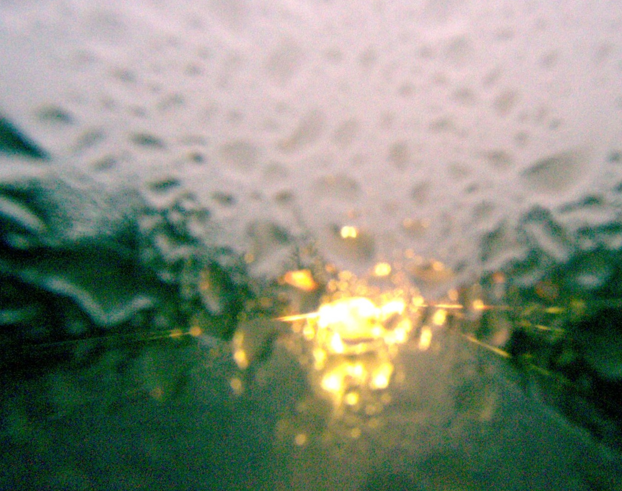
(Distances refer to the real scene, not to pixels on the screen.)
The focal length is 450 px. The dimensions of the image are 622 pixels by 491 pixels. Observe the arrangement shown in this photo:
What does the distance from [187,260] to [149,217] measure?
859 cm

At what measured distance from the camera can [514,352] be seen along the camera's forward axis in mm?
10455

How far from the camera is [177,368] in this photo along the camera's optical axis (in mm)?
13771

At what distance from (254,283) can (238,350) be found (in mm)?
61486

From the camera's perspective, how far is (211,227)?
62292 mm

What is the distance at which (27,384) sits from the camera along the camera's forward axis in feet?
39.9

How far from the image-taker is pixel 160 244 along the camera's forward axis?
180 feet

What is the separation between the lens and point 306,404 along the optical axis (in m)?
7.52

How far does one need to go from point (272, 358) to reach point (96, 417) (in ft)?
24.6

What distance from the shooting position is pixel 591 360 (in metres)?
8.86

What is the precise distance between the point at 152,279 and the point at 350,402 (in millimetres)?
52814

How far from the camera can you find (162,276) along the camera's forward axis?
57.0 metres

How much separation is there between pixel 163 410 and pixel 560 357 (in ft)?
27.8

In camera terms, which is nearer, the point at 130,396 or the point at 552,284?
the point at 130,396

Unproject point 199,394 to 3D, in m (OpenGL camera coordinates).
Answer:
(-2.15, -2.99, -9.22)

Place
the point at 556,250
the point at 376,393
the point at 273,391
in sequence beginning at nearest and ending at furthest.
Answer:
the point at 376,393 → the point at 273,391 → the point at 556,250

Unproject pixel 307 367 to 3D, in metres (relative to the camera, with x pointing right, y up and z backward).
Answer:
(-0.06, -3.33, -12.17)

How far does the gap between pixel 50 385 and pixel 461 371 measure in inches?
378

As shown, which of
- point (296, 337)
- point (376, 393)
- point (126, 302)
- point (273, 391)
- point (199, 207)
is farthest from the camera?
point (199, 207)

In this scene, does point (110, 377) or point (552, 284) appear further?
point (552, 284)

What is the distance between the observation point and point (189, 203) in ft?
210

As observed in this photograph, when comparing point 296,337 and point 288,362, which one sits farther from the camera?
point 296,337

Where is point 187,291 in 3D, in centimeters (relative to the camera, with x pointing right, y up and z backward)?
(-1382, -559, -5548)
